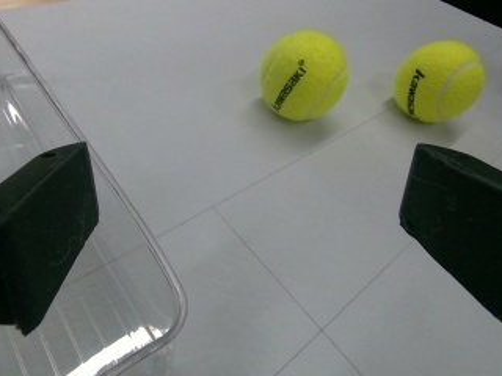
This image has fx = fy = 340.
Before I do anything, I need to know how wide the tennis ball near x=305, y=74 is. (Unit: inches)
2.4

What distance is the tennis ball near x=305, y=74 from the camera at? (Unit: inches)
9.1

